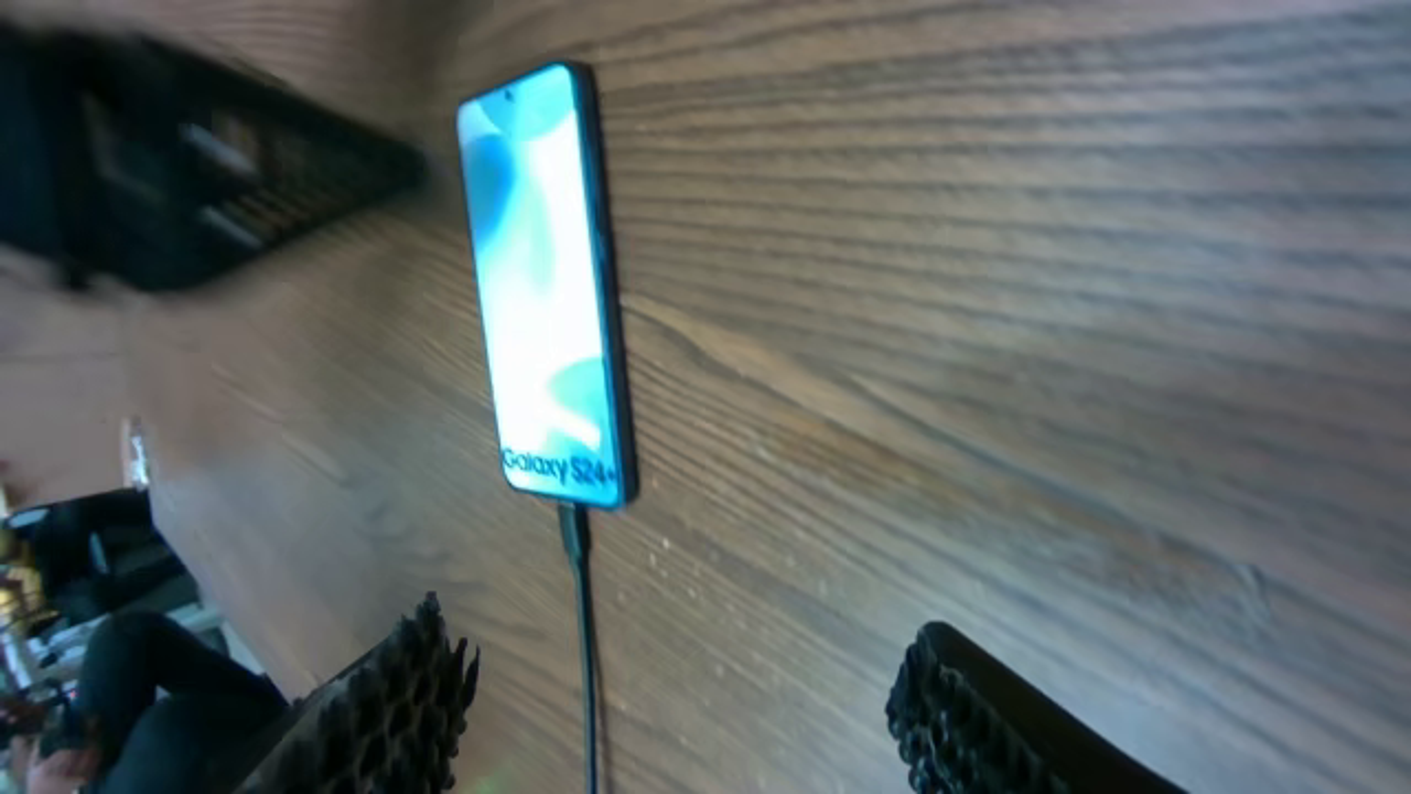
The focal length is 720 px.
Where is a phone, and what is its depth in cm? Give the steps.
Pixel: (525, 124)
Edges: (522, 77), (568, 498)
Size in the image = sqrt((568 - 522)**2 + (498 - 77)**2) = 424 px
Physical size ~ 15.4 cm
Depth = focal length * physical size / size in the image = 720 * 15.4 / 424 = 26.2 cm
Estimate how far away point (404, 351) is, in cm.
35.0
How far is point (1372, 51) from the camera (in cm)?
12.6
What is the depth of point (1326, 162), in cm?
13.2
